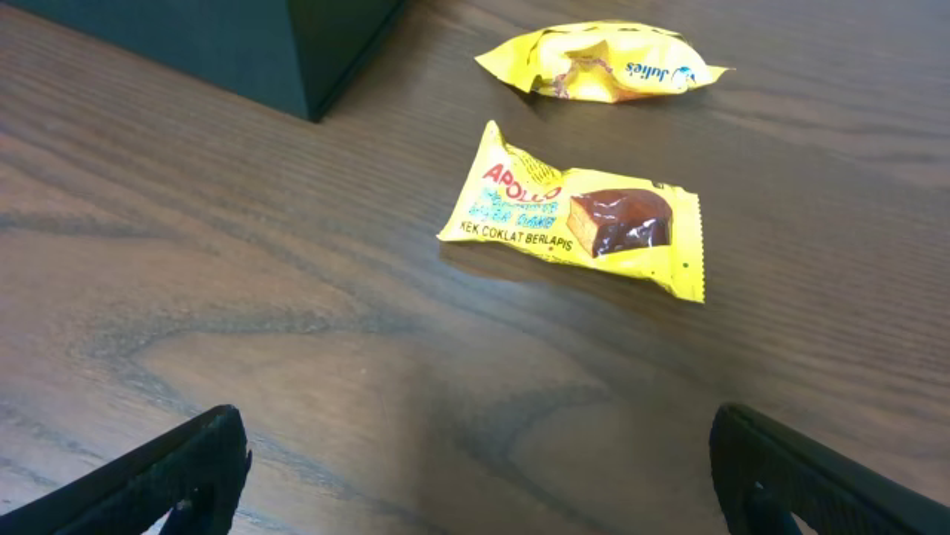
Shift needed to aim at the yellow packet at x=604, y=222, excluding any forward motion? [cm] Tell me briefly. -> That's 5.4 centimetres to the right and 0.6 centimetres up.
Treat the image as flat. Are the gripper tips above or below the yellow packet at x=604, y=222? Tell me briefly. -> In the image, the gripper tips are below the yellow packet at x=604, y=222.
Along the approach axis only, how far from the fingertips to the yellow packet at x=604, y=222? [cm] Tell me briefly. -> 11.3 centimetres from the fingertips.
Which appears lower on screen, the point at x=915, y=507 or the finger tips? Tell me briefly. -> In the camera image, the point at x=915, y=507 appears lower than the finger tips.
